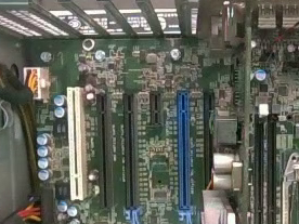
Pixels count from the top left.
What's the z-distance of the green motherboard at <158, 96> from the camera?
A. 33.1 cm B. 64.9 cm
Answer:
A
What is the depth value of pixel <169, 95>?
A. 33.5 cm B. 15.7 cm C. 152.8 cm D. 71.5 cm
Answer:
A
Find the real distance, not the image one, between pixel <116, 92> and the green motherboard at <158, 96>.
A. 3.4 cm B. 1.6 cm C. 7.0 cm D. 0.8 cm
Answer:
A
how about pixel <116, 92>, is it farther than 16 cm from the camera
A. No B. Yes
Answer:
B
